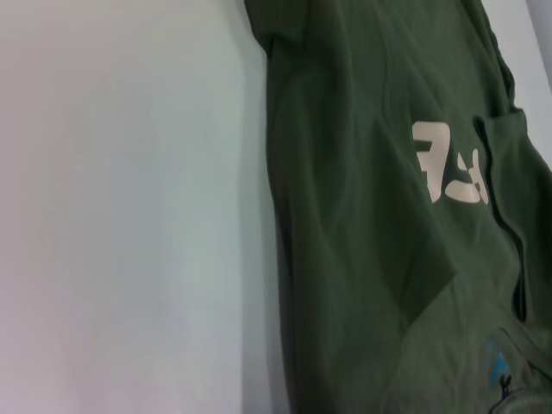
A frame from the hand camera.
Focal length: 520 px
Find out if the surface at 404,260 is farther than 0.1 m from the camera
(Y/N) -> Y
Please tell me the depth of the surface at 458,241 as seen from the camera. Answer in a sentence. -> The range from the camera to the surface at 458,241 is 0.342 m.
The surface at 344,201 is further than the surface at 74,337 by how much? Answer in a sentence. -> The distance from the camera to the surface at 344,201 minus the distance to the surface at 74,337 comes out to 0.081 m.
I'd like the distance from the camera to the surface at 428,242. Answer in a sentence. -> The range from the camera to the surface at 428,242 is 0.237 m.
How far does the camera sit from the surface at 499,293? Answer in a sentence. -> The range from the camera to the surface at 499,293 is 0.380 m.
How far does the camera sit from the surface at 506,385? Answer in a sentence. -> The range from the camera to the surface at 506,385 is 0.351 m.
